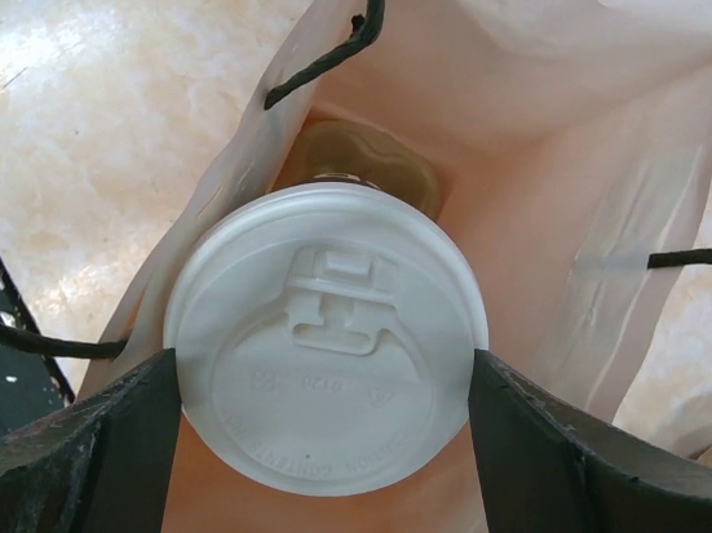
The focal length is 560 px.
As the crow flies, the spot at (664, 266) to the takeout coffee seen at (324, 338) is 10.3 cm.
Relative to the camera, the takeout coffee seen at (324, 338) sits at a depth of 13.8 cm.
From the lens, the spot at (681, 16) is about 16.5 cm away.
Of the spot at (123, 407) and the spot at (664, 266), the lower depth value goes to the spot at (123, 407).
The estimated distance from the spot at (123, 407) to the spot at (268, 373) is 4.5 cm.
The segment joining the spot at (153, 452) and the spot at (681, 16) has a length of 18.4 cm.
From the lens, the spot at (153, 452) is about 11.4 cm away.
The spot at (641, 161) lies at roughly 18.6 cm from the camera.
